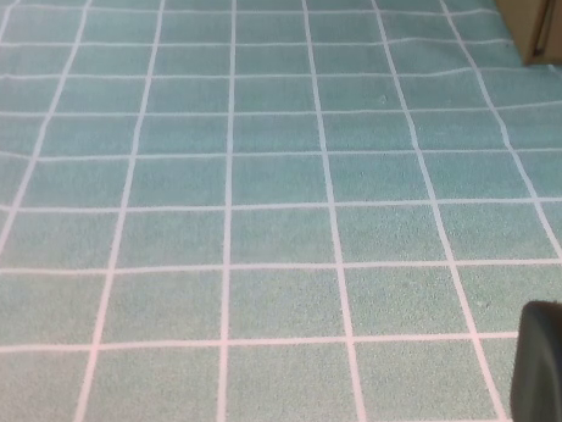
Quick one: point (483, 12) or point (255, 125), which is farther out from the camera? Tell me briefly. -> Point (483, 12) is the more distant one.
Work out how far point (20, 359) is from the camera's viewpoint. Tell me briefly. -> Roughly 240 mm.
How much further from the camera does point (490, 28) appear to be than point (287, 414)? Tell me briefly. -> Approximately 178 mm.
what is distance of point (60, 67) to the camera
Tell me briefly. -> It's about 381 mm away.
What's the camera's distance to point (546, 64)? Tell me briefly. -> That's 370 mm.
how far point (60, 67) from point (255, 125)
Tell me briefly. -> The distance is about 115 mm.
